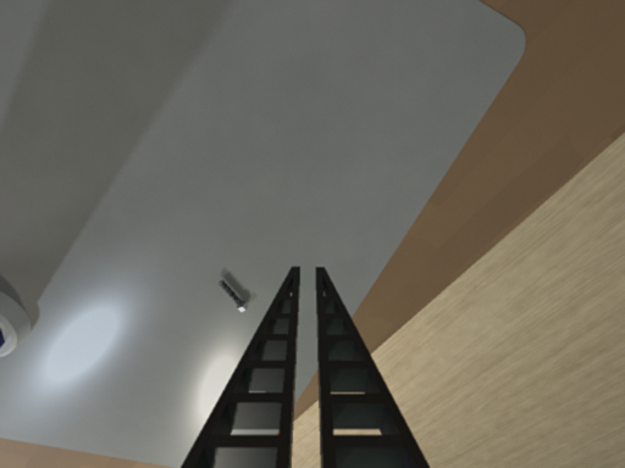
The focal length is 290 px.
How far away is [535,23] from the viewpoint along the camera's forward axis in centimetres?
19.5

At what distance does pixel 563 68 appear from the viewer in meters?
0.21

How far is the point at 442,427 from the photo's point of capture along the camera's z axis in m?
1.52

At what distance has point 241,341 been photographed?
1.081 ft

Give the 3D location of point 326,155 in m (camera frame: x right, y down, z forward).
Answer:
(0.011, -0.063, 0.233)

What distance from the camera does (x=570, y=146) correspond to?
0.770ft

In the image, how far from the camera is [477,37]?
198mm

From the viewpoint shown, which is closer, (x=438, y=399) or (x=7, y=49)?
(x=7, y=49)

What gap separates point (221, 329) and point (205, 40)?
269mm

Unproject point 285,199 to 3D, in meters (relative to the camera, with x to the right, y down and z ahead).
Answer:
(-0.024, -0.030, 0.250)

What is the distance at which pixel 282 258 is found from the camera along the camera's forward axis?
27.8 cm

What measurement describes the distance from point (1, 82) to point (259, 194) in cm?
19.3

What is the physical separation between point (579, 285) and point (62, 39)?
1.51 metres

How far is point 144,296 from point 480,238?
336 mm

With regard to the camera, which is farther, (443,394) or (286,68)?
(443,394)

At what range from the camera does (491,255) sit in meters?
1.02

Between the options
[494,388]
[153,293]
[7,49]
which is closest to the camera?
[7,49]
